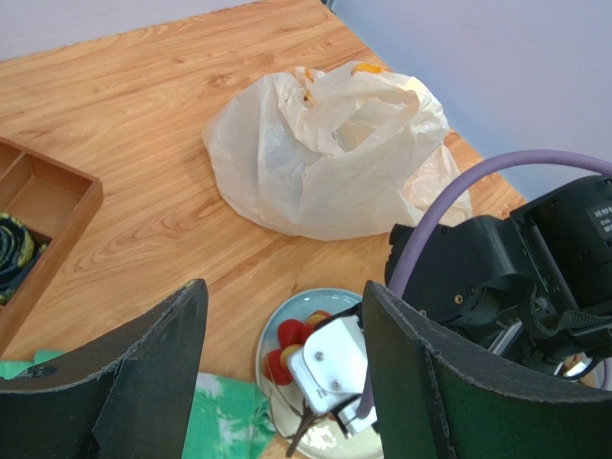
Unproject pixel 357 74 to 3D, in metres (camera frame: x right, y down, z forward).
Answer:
(0.042, -0.127, 0.358)

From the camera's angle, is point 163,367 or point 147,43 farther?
point 147,43

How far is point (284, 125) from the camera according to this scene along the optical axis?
1.557ft

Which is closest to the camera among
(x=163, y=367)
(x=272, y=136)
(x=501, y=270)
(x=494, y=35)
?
(x=163, y=367)

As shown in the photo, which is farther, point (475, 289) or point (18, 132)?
point (18, 132)

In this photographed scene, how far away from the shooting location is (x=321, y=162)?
405 millimetres

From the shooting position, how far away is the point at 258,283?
547mm

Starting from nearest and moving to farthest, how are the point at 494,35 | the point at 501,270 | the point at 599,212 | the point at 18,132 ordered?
the point at 501,270, the point at 599,212, the point at 18,132, the point at 494,35

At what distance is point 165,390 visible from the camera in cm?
9.8

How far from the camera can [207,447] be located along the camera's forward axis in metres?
0.406

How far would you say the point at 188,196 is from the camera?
57.5 cm

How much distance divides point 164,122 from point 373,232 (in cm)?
34.3

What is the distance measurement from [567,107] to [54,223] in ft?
2.655

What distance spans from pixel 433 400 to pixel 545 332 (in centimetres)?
20.1

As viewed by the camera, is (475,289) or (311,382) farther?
(311,382)

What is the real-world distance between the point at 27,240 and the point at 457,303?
1.336 feet

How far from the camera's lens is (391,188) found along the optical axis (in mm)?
416

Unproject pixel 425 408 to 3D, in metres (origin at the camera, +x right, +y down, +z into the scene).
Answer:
(0.023, 0.034, 0.083)

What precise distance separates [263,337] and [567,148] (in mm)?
649

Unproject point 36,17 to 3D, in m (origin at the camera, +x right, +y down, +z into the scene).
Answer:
(-0.368, -0.289, 0.573)

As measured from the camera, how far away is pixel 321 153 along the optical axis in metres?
0.428

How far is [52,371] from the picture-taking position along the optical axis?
0.071m

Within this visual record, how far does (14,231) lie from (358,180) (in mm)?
348
